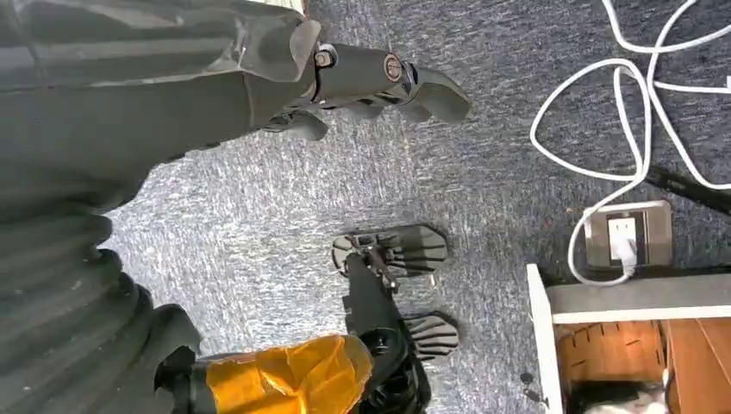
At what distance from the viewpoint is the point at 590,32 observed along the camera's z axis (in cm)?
54.4

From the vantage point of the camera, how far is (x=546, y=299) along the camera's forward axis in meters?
0.548

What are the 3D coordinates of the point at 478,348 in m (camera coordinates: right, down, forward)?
(0.216, 0.280, 0.736)

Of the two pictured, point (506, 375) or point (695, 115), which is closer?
point (695, 115)

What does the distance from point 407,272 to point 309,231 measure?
0.755 feet

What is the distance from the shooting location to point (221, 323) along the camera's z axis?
95.3cm

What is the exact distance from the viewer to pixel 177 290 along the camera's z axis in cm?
97.2

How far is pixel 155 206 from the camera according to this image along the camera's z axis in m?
0.921

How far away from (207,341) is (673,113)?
3.642ft

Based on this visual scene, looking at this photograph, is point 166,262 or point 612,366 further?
point 166,262

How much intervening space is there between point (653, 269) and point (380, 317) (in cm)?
48.6

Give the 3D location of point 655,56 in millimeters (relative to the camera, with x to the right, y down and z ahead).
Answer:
(403, -215, 517)

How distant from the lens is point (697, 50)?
1.670ft

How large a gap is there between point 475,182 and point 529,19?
0.268 meters

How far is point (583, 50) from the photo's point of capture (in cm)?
55.3

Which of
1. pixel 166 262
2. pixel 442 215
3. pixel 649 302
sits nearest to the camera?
pixel 649 302

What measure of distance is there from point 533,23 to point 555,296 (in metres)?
0.432

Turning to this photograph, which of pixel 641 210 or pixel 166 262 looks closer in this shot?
pixel 641 210

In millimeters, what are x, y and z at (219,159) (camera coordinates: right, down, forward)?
(-339, -108, 822)

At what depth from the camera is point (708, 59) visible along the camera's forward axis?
1.667 feet

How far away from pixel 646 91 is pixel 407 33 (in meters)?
0.373

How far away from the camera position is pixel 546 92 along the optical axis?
1.910 ft

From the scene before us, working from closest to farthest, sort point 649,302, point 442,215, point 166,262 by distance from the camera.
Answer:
point 649,302 → point 442,215 → point 166,262
